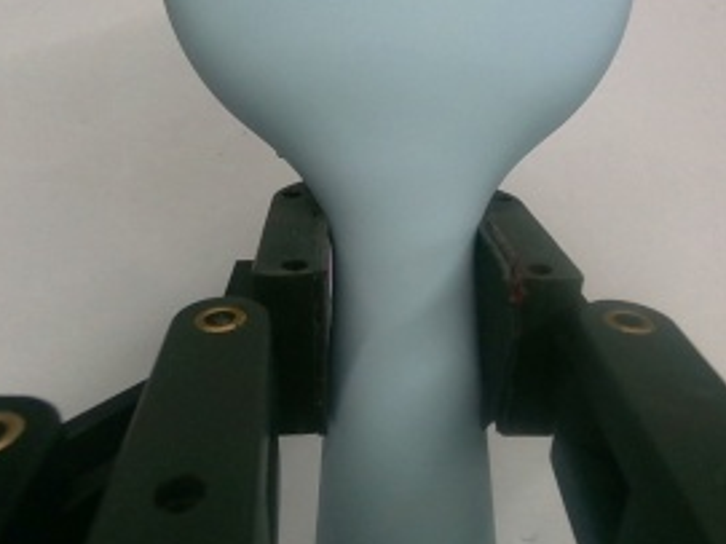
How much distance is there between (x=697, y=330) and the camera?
0.17 meters

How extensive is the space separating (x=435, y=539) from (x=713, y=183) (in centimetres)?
18.0

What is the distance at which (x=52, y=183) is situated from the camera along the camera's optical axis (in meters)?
0.17

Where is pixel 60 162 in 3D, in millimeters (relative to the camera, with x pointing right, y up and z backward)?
(-90, 33, -171)

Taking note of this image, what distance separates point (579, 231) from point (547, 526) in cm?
9.0

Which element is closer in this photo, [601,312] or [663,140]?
[601,312]

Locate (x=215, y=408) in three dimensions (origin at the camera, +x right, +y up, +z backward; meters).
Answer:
(-0.015, -0.014, -0.061)

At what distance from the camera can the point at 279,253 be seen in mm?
84

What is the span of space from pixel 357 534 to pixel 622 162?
0.17 m

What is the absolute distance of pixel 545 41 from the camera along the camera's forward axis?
73 millimetres

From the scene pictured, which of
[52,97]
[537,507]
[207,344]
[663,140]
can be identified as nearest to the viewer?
[207,344]

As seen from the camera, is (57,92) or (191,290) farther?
(57,92)

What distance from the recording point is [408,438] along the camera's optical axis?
0.282ft

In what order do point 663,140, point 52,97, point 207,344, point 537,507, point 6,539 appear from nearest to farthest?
point 6,539
point 207,344
point 537,507
point 52,97
point 663,140

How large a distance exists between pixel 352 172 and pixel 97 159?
120mm

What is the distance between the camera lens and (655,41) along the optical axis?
24.2 centimetres

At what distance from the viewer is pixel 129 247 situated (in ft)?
0.53

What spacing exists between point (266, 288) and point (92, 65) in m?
0.15

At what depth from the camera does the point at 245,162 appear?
18.1 centimetres

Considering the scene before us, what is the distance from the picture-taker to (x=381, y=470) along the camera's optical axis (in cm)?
8.5

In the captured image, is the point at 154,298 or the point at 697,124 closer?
the point at 154,298

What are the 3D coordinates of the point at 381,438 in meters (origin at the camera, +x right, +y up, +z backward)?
(0.003, -0.025, -0.086)

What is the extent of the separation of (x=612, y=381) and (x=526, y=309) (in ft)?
0.05
